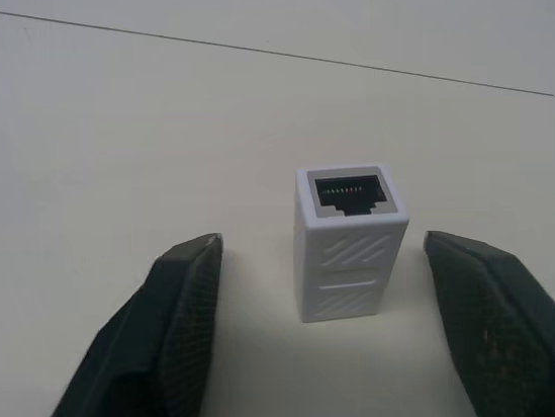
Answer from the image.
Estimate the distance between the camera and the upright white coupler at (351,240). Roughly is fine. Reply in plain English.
The upright white coupler at (351,240) sits 3 inches from the camera.

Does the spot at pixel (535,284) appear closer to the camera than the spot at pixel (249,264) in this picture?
Yes.

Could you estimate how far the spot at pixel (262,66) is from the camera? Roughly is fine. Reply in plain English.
From the viewpoint of this photo, the spot at pixel (262,66) is 7 inches away.

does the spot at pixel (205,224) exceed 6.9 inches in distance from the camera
No.

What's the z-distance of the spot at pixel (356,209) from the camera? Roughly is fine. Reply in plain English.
The picture puts the spot at pixel (356,209) at a depth of 3 inches.

